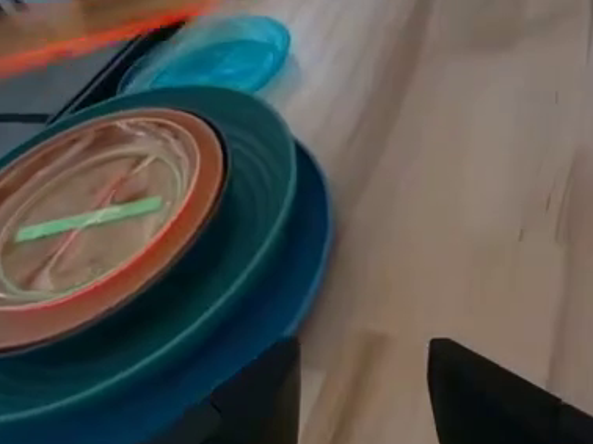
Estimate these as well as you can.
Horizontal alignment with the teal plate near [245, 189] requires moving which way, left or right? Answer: left
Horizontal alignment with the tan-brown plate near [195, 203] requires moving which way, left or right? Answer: left
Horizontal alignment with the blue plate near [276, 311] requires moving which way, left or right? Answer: left
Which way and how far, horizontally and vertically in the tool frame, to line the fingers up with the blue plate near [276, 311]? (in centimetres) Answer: 3.5 to the left / 4.2 down
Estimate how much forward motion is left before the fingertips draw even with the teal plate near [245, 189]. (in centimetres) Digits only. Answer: 19.1
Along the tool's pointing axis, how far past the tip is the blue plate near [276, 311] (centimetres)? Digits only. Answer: 12.5
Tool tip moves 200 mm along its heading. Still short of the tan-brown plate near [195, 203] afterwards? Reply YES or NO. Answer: NO
